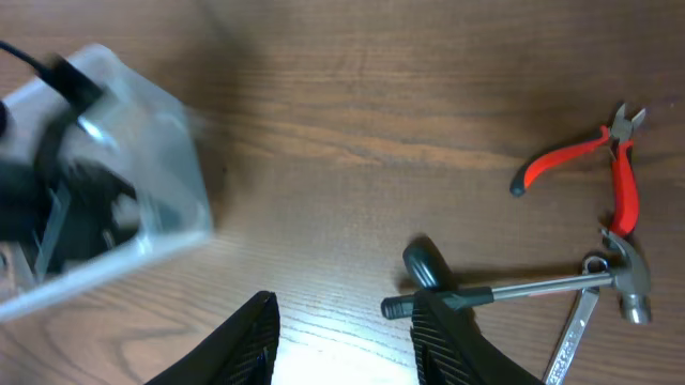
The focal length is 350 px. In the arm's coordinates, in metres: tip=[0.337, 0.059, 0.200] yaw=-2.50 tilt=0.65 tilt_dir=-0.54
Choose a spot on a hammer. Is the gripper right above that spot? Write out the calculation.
Hammer: pixel (626, 277)
Spot straight below the gripper: (407, 273)
Error right in the image: about 0.149 m
Error up in the image: about 0.002 m
Image right, in the arm's axes = (cos(yaw), sin(yaw)) = (cos(-2.50), sin(-2.50)) = (-0.801, -0.598)
Image up, in the arm's axes = (-sin(yaw), cos(yaw)) = (0.598, -0.801)
Move = error right * image right + error up * image up = 0.149 * (-0.801, -0.598) + 0.002 * (0.598, -0.801) = (-0.118, -0.091) m
Goal = tip + move = (0.337, 0.059) + (-0.118, -0.091) = (0.219, -0.032) m
Length of the move = sqrt((-0.118)^2 + (-0.091)^2) = 0.149 m
Lined up (within 0.02 m)? 0.149 >= 0.02, so no
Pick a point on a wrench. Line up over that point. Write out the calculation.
Wrench: pixel (595, 263)
Spot straight below the gripper: (407, 273)
Error right in the image: about 0.138 m
Error up in the image: about 0.011 m
Image right, in the arm's axes = (cos(yaw), sin(yaw)) = (cos(-2.50), sin(-2.50)) = (-0.801, -0.598)
Image up, in the arm's axes = (-sin(yaw), cos(yaw)) = (0.598, -0.801)
Move = error right * image right + error up * image up = 0.138 * (-0.801, -0.598) + 0.011 * (0.598, -0.801) = (-0.104, -0.091) m
Goal = tip + move = (0.337, 0.059) + (-0.104, -0.091) = (0.233, -0.032) m
Length of the move = sqrt((-0.104)^2 + (-0.091)^2) = 0.138 m
Already lined up (within 0.02 m)? 0.138 >= 0.02, so no
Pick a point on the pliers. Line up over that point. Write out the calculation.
Pliers: pixel (614, 135)
Spot straight below the gripper: (407, 273)
Error right in the image: about 0.156 m
Error up in the image: about 0.105 m
Image right, in the arm's axes = (cos(yaw), sin(yaw)) = (cos(-2.50), sin(-2.50)) = (-0.801, -0.598)
Image up, in the arm's axes = (-sin(yaw), cos(yaw)) = (0.598, -0.801)
Move = error right * image right + error up * image up = 0.156 * (-0.801, -0.598) + 0.105 * (0.598, -0.801) = (-0.062, -0.177) m
Goal = tip + move = (0.337, 0.059) + (-0.062, -0.177) = (0.275, -0.118) m
Length of the move = sqrt((-0.062)^2 + (-0.177)^2) = 0.188 m
Already lined up (within 0.02 m)? 0.188 >= 0.02, so no
